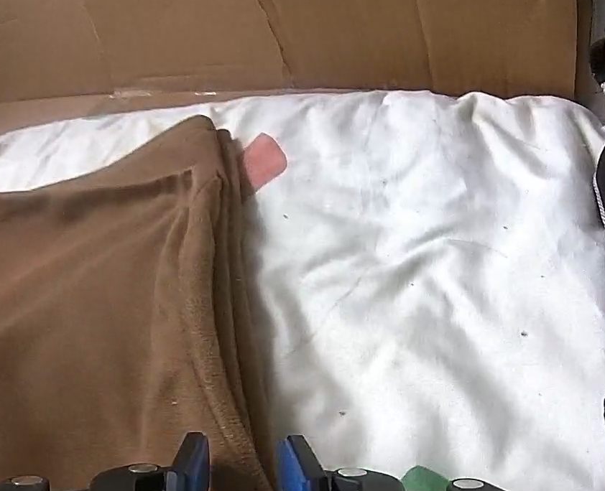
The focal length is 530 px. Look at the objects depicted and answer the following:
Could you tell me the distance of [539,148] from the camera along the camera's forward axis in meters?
0.283

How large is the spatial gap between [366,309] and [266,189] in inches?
4.30

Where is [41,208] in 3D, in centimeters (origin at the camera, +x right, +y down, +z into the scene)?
(-16.8, -2.8, 31.9)

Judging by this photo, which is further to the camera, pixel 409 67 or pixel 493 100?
pixel 409 67

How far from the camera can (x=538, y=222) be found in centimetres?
24.5

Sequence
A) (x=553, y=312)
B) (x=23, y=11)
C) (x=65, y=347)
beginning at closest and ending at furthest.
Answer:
(x=553, y=312), (x=65, y=347), (x=23, y=11)

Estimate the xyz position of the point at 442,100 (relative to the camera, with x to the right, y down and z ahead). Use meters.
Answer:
(0.090, -0.095, 0.328)

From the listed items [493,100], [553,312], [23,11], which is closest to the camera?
[553,312]

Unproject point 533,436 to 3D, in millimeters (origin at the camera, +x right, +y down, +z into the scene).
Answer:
(88, 68, 179)

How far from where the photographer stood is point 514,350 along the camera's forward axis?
20.6 centimetres

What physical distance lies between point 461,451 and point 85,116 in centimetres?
47.5

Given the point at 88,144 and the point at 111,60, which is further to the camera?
the point at 111,60

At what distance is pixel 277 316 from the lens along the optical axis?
247 mm

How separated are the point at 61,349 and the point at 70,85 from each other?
0.416 m

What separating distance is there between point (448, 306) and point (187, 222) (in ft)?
0.438

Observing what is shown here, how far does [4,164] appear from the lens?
0.425 metres

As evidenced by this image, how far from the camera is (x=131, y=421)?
20.5 cm

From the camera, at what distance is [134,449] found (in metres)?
0.195

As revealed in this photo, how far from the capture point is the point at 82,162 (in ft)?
1.282

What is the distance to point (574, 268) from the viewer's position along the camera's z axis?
21.9 cm

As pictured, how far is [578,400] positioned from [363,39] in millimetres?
285

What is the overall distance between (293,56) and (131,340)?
0.269 m

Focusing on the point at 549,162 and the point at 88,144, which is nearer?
the point at 549,162
